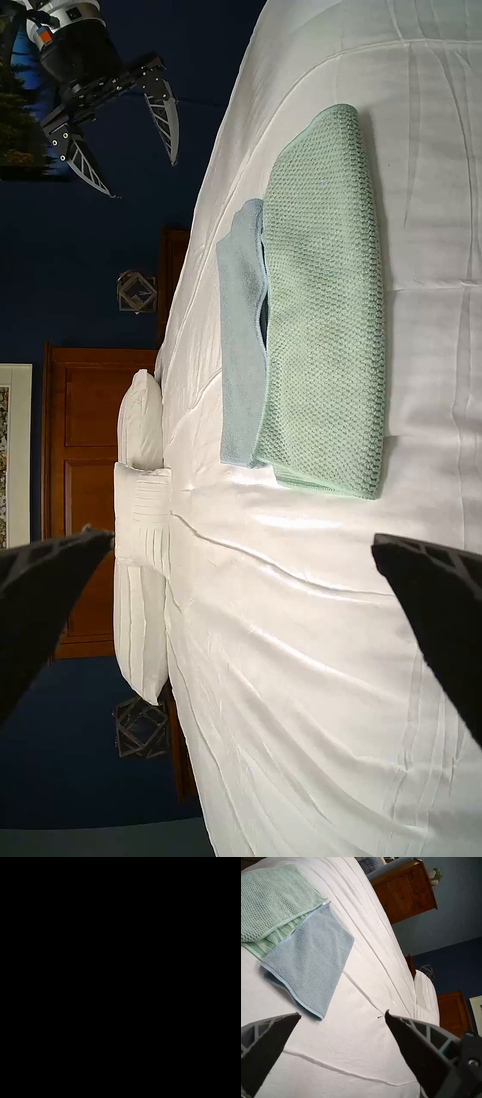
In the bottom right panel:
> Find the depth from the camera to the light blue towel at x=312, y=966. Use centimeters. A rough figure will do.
25 centimeters
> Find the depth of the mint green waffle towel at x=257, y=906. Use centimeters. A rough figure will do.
18 centimeters
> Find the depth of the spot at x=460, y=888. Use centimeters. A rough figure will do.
192 centimeters
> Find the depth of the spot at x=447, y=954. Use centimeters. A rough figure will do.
248 centimeters
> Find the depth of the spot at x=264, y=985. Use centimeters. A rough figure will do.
17 centimeters
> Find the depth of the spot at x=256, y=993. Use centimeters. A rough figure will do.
15 centimeters
